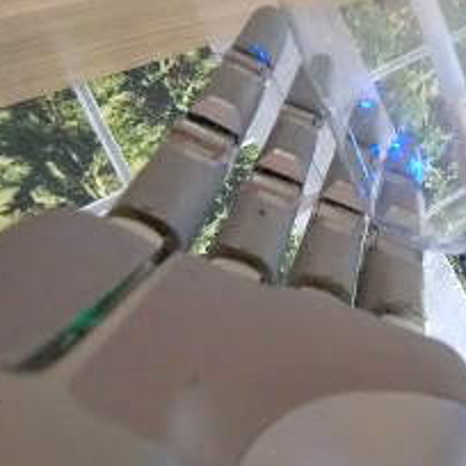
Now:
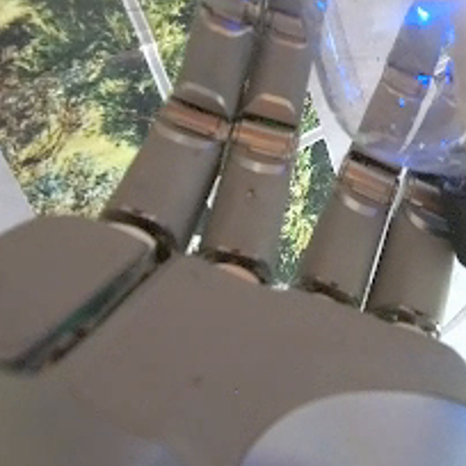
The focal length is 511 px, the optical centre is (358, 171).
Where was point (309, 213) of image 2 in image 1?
hidden
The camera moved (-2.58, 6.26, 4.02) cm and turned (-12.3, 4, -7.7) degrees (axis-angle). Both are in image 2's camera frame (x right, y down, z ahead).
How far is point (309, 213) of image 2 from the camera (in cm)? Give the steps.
Match in image 1: hidden, so can't triangulate
Depth by eye ≈ 48.9 cm
